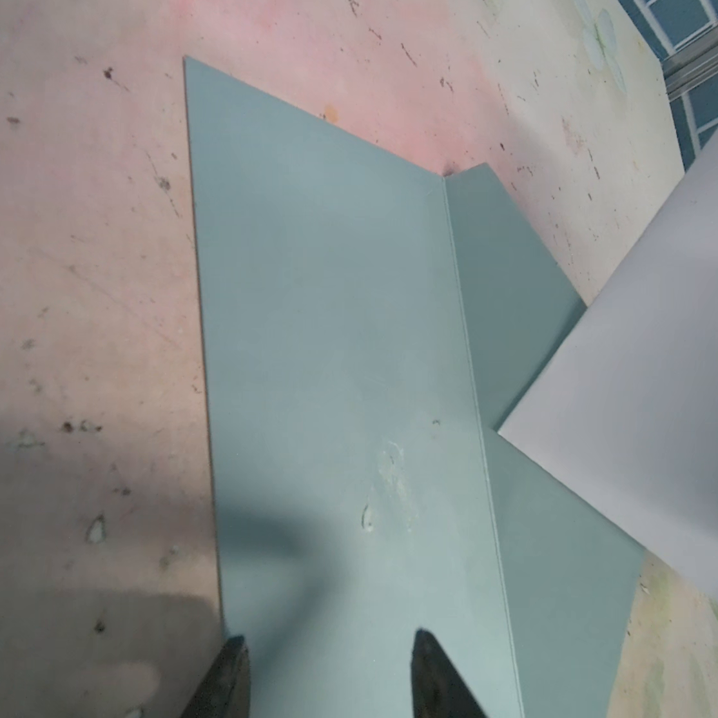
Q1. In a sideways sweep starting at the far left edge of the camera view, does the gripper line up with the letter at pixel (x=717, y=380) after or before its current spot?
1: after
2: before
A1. 1

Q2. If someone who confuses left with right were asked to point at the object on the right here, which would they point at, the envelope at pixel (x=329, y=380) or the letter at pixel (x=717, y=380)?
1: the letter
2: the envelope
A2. 2

